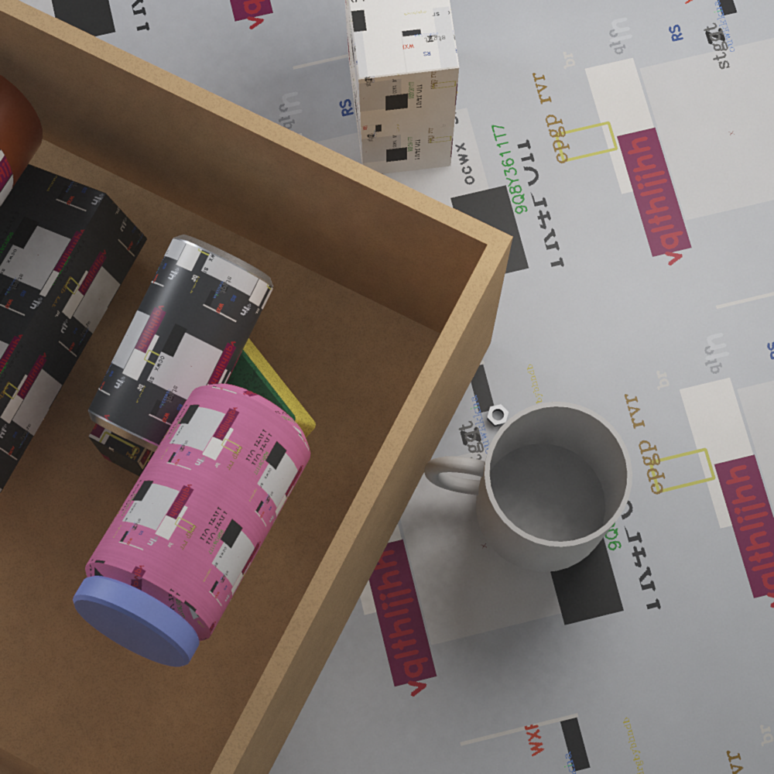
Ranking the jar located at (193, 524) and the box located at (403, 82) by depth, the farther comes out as the box.
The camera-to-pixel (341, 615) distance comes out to 102.4cm.
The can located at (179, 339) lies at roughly 94.4cm from the camera.
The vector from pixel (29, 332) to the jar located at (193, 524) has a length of 22.2cm.
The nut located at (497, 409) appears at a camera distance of 111.5cm.
